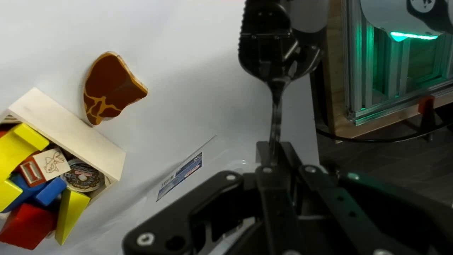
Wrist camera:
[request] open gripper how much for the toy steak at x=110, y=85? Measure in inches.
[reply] The toy steak at x=110, y=85: about 2.7 in.
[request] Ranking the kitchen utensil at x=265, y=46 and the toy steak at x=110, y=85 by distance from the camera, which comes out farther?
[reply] The toy steak is further.
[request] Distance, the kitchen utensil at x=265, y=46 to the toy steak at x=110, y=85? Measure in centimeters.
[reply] Just about 22.4 cm.
